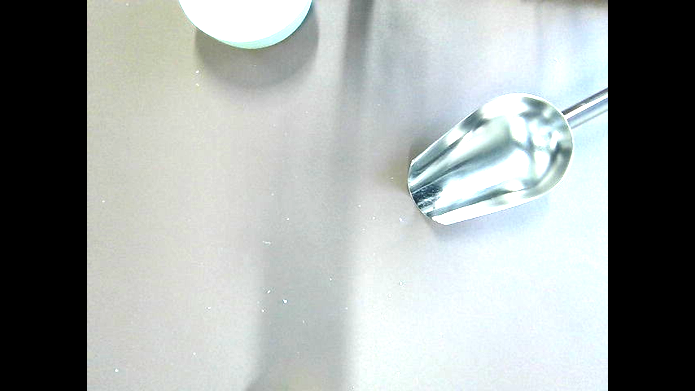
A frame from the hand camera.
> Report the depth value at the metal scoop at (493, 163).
35.6 cm
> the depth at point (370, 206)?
38.3 cm
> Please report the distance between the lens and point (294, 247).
38.6 cm
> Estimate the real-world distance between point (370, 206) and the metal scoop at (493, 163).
12.5 cm
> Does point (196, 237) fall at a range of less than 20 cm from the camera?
no
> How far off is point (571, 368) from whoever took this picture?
35.5 cm
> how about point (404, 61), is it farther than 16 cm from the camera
yes
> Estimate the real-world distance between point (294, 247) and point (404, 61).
22.4 cm
